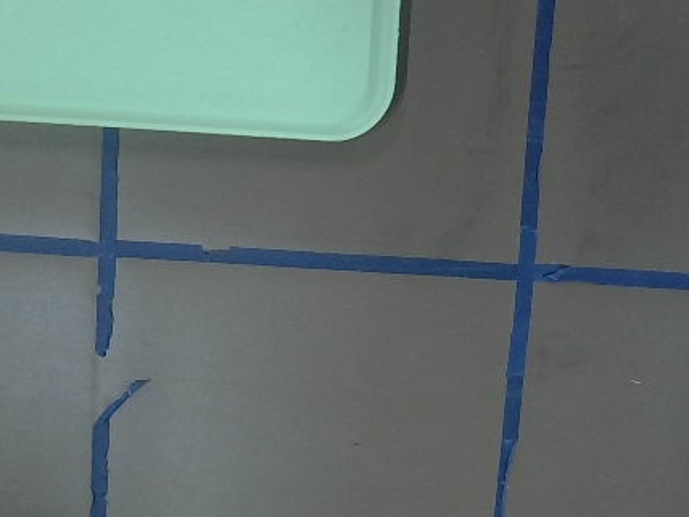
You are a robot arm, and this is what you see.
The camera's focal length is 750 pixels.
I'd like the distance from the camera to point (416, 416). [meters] 0.438 meters.
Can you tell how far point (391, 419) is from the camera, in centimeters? 43.8 centimeters.
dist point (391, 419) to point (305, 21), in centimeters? 23.2 centimeters.
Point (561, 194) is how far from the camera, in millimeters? 430 millimeters.
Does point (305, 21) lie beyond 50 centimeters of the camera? No.
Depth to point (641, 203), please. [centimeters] 43.0 centimeters.
